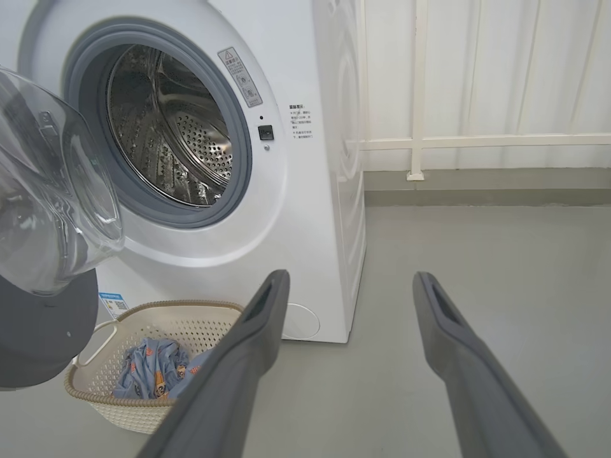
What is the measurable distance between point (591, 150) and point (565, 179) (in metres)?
0.19

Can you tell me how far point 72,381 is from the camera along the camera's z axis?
1.780ft

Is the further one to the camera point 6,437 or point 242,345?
point 6,437

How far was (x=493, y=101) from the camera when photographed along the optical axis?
3.550ft

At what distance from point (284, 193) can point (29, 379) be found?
36.2cm

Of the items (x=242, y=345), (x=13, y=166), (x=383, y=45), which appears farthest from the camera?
(x=383, y=45)

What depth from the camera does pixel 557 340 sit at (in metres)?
0.58

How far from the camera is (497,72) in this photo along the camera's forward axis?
1.03 m

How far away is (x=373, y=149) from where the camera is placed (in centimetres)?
125.7

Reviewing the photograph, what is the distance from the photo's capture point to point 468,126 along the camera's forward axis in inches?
44.96

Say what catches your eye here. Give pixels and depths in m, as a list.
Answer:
- white railing (538,139): 1.060 m
- basket (106,408): 0.503 m
- washing machine door (5,305): 0.322 m

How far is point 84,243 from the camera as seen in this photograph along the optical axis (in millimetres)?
385

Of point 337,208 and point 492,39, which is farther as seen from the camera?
point 492,39

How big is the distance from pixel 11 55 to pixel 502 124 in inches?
52.86

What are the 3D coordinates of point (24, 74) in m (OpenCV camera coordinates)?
(-0.445, -0.246, 0.523)

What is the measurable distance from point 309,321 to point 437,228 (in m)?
0.64

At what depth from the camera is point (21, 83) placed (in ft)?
1.24

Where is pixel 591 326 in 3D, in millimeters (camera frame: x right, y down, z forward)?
(601, 208, 593)
